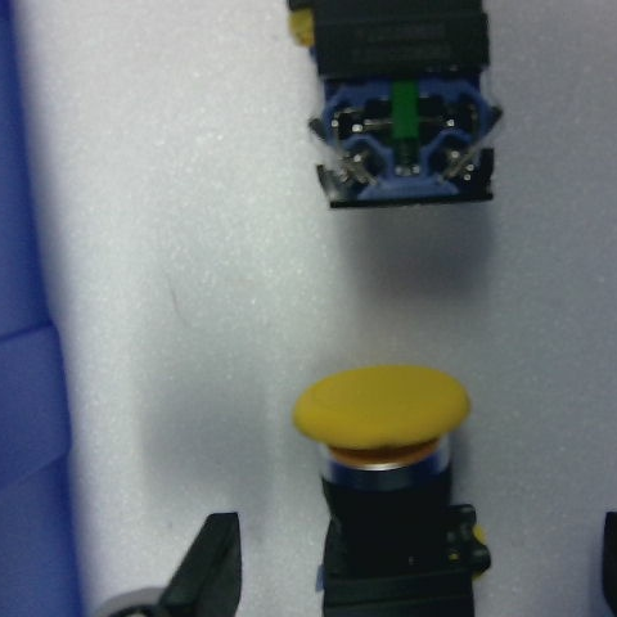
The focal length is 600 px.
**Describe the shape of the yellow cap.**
It is a wide, rounded mushroom-like disc.

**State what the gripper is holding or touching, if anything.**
nothing

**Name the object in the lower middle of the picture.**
a push-button switch

**Side of the yellow-capped black push-button switch at (381, 409) with respect to the end effector: left or right?**
left

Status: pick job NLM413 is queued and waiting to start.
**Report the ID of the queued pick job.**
NLM413

